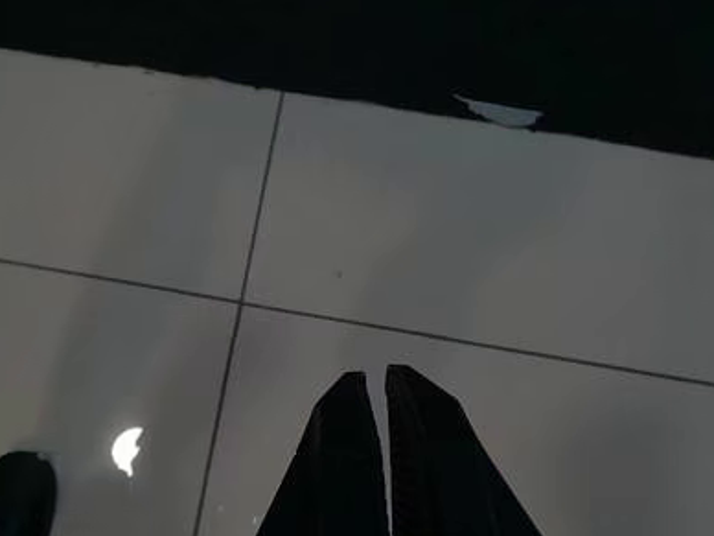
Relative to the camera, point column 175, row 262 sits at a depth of 70.1 cm.
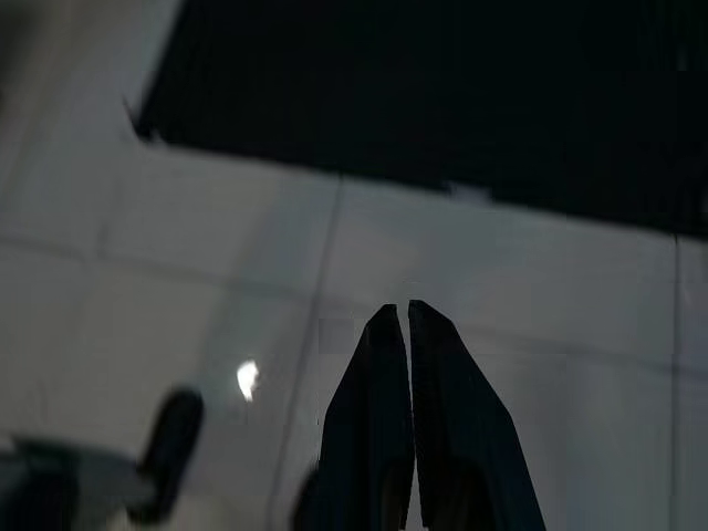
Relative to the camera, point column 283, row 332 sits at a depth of 70.4 cm.
